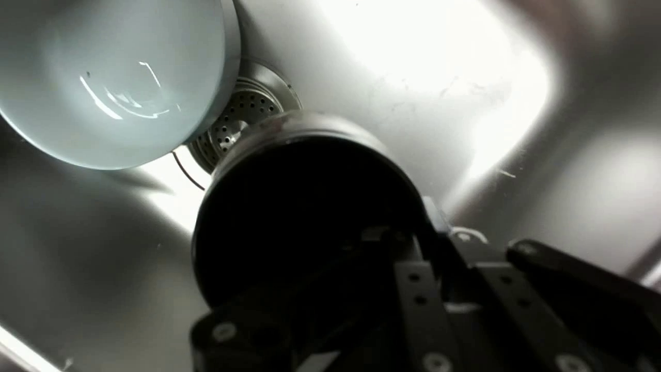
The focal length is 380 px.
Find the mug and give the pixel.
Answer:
[304,127]

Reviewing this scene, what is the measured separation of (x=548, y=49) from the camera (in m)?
0.262

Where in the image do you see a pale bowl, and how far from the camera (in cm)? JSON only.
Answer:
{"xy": [119, 88], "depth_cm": 31.4}

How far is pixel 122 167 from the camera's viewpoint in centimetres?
25.7

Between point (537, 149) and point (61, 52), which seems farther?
point (61, 52)

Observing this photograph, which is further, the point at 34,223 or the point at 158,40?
the point at 158,40

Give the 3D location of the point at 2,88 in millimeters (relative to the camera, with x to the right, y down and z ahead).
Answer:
(-231, -69, 265)

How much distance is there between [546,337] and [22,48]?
0.369 meters

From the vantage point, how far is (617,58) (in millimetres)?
255

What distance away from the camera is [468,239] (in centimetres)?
12.7

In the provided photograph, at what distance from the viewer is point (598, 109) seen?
0.855 ft

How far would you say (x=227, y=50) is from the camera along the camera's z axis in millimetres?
248

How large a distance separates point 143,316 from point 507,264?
236mm

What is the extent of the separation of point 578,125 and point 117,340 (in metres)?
0.330

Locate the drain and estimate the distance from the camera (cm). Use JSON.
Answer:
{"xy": [247, 106], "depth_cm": 30.4}

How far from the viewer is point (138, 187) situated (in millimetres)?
318

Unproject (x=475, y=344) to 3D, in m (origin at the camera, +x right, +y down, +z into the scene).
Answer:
(0.032, 0.035, 0.084)

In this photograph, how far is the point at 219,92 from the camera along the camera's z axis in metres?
0.244

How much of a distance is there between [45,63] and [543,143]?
38.3cm
